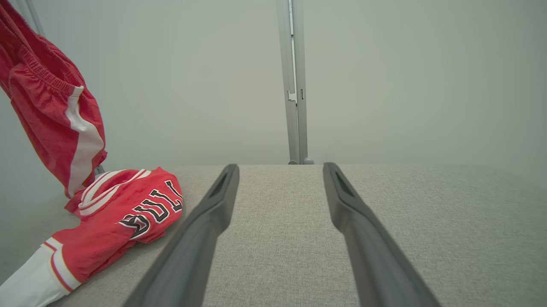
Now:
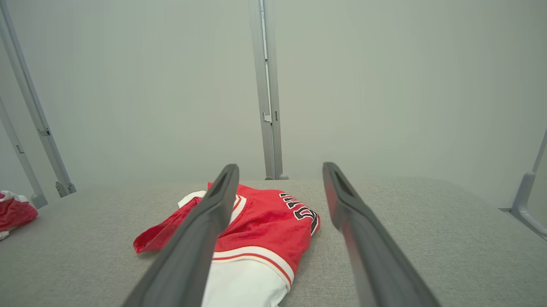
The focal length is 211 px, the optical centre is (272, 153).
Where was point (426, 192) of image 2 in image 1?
[483, 183]
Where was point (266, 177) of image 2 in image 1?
[289, 161]
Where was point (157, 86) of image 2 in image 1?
[177, 64]
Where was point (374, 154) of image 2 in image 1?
[411, 137]
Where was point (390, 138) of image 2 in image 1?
[432, 118]
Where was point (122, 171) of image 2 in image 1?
[146, 152]
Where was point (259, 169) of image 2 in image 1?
[283, 150]
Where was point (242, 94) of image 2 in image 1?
[265, 70]
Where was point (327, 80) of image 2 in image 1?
[361, 52]
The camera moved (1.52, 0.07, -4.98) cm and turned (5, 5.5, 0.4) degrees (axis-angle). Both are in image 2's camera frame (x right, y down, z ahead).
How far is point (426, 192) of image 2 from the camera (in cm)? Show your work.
Same point in image 1: (483, 183)
Lens distortion: too large to triangulate
Depth ≈ 44.6 cm
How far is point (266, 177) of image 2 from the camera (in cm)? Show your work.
Same point in image 1: (289, 161)
Lens distortion: small
Without the rotation = (289, 161) rotated by (-5, -5.5, -0.4) degrees = (269, 179)
Parallax in x = 269 - 266 = 3 px, too small to triangulate
Depth ≈ 88.1 cm
